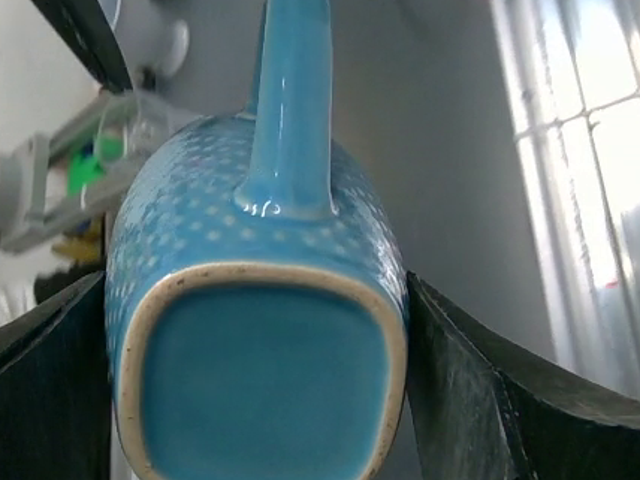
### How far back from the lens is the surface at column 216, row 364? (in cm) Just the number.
9.6

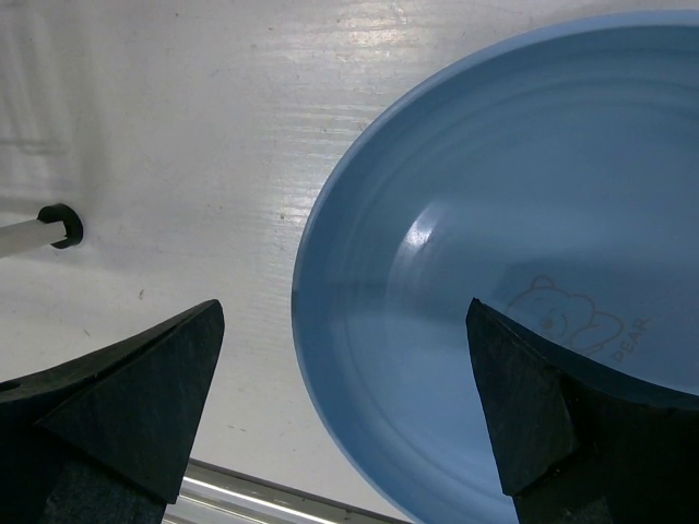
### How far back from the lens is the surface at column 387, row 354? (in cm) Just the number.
18.5

